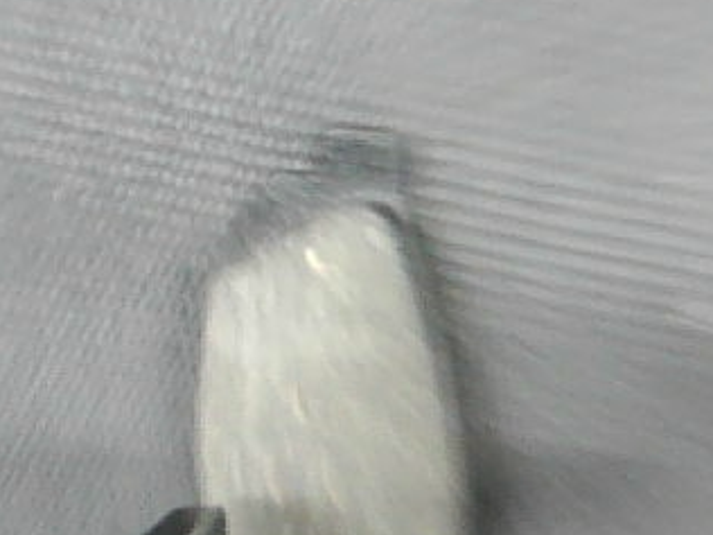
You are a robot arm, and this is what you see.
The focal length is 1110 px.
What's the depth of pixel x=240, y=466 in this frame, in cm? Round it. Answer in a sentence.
Pixel x=240, y=466 is at a depth of 16 centimetres.
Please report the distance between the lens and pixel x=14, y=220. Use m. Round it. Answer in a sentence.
Seen from the camera, pixel x=14, y=220 lies at a depth of 0.16 metres.
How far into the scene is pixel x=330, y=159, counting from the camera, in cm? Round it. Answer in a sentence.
From the viewpoint of this photo, pixel x=330, y=159 is 15 centimetres away.
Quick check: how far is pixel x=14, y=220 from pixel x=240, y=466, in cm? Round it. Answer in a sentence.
From pixel x=14, y=220 to pixel x=240, y=466 it is 5 centimetres.
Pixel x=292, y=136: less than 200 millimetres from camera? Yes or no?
yes
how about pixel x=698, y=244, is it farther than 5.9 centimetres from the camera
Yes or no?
yes
